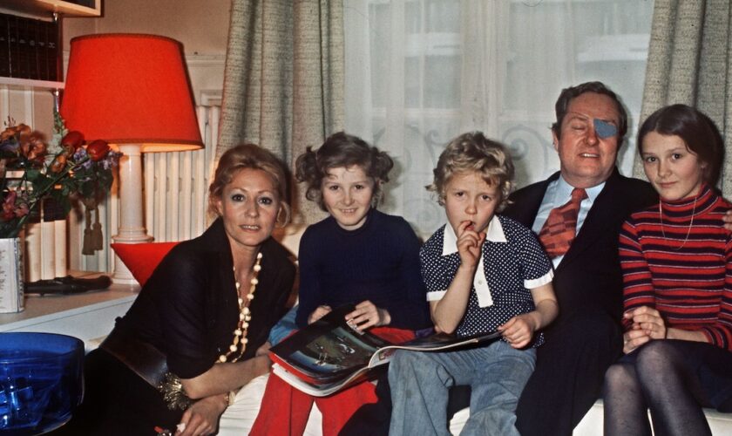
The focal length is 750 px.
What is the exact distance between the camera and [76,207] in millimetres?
3188

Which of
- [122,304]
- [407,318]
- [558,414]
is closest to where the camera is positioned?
[558,414]

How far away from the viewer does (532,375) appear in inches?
65.6

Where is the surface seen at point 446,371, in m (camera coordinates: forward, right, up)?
(1.72, 0.19, -0.35)

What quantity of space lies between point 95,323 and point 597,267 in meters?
1.53

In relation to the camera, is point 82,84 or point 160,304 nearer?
point 160,304

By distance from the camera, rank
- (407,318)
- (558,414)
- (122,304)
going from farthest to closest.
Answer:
(122,304)
(407,318)
(558,414)

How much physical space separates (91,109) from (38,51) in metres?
0.37

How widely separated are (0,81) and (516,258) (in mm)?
1800

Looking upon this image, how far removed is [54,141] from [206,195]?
0.63m

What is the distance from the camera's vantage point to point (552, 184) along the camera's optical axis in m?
2.20

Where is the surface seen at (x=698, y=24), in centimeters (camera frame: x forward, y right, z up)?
(231, 103, 60)

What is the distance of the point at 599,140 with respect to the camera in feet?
6.65

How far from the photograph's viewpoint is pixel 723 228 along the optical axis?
1.84 m

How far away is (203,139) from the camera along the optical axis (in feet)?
9.80

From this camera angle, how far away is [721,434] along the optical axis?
1635mm

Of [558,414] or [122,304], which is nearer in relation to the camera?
[558,414]

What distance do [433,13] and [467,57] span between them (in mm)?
220

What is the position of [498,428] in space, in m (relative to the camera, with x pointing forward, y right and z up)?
(1.59, 0.28, -0.45)

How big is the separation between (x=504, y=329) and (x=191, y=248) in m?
0.79

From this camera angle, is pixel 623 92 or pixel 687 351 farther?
pixel 623 92

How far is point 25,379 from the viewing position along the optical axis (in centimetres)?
97

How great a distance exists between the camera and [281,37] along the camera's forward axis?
2.86 metres
